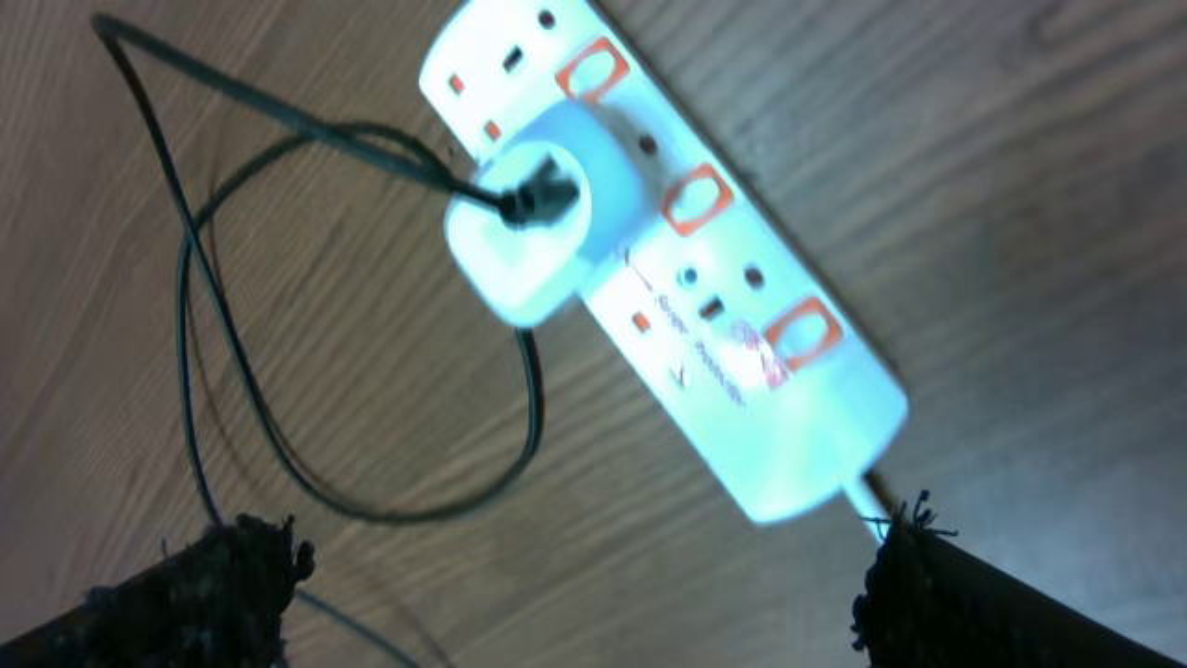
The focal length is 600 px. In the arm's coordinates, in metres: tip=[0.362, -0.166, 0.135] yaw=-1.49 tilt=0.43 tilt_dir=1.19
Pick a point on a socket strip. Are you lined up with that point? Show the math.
Socket strip: pixel (768, 379)
Going straight down, the gripper lands at: (722, 362)
Gap right in the image ≈ 0.016 m
Gap up in the image ≈ -0.003 m
Image right, in the arm's axes = (cos(yaw), sin(yaw)) = (cos(-1.49), sin(-1.49)) = (0.081, -0.997)
Image up, in the arm's axes = (-sin(yaw), cos(yaw)) = (0.997, 0.081)
Move = gap right * image right + gap up * image up = 0.016 * (0.081, -0.997) + (-0.003) * (0.997, 0.081) = (-0.002, -0.016) m
Goal = tip + move = (0.362, -0.166) + (-0.002, -0.016) = (0.360, -0.182) m
Length of the move = sqrt((-0.002)^2 + (-0.016)^2) = 0.016 m
Lined up (within 0.02 m)? 0.016 < 0.02, so yes
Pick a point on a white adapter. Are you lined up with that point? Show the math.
White adapter: pixel (529, 266)
Going straight down, the gripper lands at: (722, 362)
Gap right in the image ≈ -0.055 m
Gap up in the image ≈ 0.033 m
Image right, in the arm's axes = (cos(yaw), sin(yaw)) = (cos(-1.49), sin(-1.49)) = (0.081, -0.997)
Image up, in the arm's axes = (-sin(yaw), cos(yaw)) = (0.997, 0.081)
Move = gap right * image right + gap up * image up = -0.055 * (0.081, -0.997) + 0.033 * (0.997, 0.081) = (0.028, 0.058) m
Goal = tip + move = (0.362, -0.166) + (0.028, 0.058) = (0.390, -0.108) m
Length of the move = sqrt(0.028^2 + 0.058^2) = 0.064 m
Lined up (within 0.02 m)? 0.064 >= 0.02, so no
